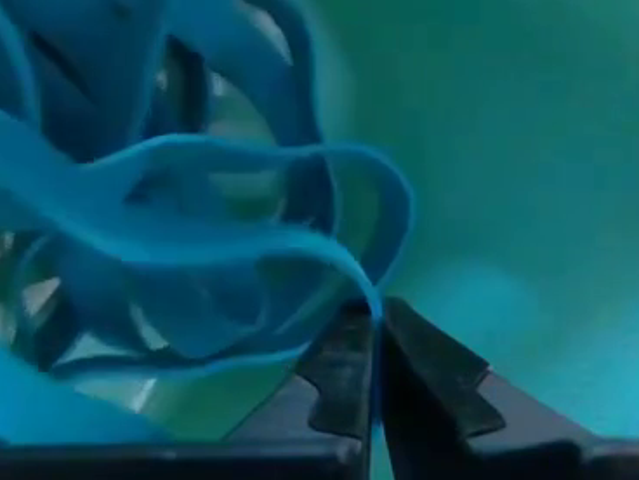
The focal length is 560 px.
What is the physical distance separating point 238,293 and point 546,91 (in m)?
0.086

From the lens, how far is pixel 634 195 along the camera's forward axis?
0.401ft

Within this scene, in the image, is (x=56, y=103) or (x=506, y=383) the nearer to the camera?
(x=506, y=383)

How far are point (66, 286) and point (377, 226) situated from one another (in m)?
0.084

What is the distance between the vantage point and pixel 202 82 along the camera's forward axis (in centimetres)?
14.8

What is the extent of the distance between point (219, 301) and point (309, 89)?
6.4cm

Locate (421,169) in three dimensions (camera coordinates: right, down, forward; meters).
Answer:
(0.027, -0.019, 0.151)

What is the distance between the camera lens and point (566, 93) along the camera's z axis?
0.122 m

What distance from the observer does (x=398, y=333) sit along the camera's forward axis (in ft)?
0.286

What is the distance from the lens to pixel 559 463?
40 millimetres

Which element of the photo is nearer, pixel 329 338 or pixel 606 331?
pixel 329 338

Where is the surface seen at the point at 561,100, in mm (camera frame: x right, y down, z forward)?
(54, -31, 124)

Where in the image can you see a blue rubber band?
(197, 244)

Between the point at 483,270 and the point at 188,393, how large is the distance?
0.289ft

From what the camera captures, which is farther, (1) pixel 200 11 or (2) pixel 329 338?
(1) pixel 200 11

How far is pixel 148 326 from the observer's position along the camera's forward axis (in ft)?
0.473

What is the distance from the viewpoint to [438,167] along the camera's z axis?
0.487 feet

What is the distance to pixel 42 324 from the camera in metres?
0.143
